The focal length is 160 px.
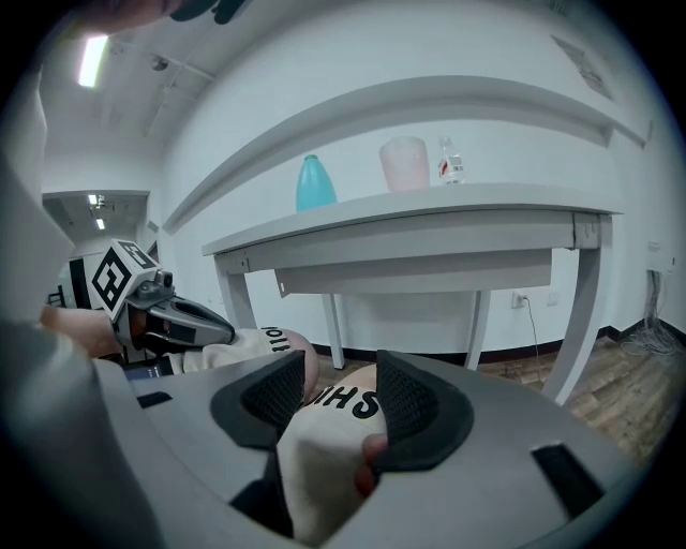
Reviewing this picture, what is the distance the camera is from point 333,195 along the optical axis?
0.941 feet

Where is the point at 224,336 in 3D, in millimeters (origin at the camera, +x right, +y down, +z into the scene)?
(-145, 80, 169)

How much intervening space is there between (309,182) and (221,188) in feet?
5.05

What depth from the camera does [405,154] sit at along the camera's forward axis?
19.2 cm

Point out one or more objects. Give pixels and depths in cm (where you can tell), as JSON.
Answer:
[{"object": "pale pink cup", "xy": [403, 164], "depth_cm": 19.9}, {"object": "small clear bottle", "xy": [450, 164]}, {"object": "blue bottle-shaped container", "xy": [313, 183], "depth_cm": 26.5}]

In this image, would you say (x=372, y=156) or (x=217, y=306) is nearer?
(x=372, y=156)

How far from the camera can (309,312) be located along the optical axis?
1.04m

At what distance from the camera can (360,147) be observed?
2.398 ft

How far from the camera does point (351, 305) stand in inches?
35.87

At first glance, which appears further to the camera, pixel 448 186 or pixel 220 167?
pixel 220 167

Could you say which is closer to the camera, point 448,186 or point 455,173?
point 448,186

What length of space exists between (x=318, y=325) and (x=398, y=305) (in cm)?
52.5

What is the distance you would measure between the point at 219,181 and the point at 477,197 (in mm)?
1831

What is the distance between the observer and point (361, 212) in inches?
6.86

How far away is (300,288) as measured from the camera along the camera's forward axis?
313mm

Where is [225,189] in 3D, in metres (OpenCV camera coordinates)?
(-1.033, -0.747, 1.180)

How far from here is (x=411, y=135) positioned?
62.5 cm

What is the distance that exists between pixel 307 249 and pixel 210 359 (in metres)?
0.20
